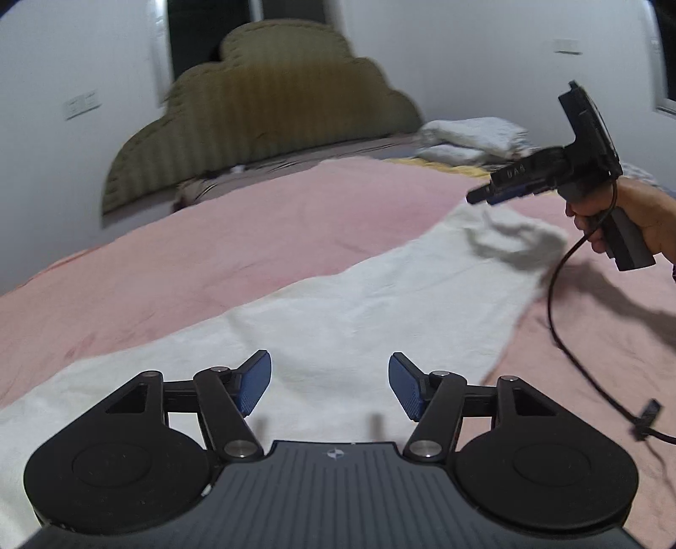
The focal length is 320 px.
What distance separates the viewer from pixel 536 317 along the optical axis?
0.734ft

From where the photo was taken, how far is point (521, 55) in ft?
3.78

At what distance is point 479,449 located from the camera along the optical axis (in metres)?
0.06

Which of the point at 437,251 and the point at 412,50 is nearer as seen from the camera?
the point at 437,251

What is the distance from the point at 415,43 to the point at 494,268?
2.15m

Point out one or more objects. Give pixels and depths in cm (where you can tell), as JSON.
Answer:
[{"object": "black cable", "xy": [550, 305]}, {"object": "white fabric pants", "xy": [338, 313], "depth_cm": 24.5}, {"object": "olive cloud-shaped headboard", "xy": [262, 101], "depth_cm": 129.2}, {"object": "pink blanket-covered bed", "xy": [211, 254], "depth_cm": 38.6}]

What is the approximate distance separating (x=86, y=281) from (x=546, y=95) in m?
1.98

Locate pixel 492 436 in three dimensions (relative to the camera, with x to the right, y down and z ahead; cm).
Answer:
(3.7, 3.6, 6.1)

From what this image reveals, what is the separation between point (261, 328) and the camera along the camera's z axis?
0.778ft

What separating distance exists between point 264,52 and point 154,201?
87.8 cm

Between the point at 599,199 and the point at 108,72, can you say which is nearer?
the point at 599,199

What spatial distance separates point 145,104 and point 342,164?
3.229ft

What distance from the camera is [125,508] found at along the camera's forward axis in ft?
0.12

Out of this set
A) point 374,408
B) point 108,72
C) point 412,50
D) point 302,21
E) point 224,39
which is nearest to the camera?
point 374,408

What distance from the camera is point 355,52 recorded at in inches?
57.53

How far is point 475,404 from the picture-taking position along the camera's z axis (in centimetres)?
8.7

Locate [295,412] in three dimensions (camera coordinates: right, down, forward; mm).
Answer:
(-23, 74, 172)

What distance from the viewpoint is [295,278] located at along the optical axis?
30.1cm
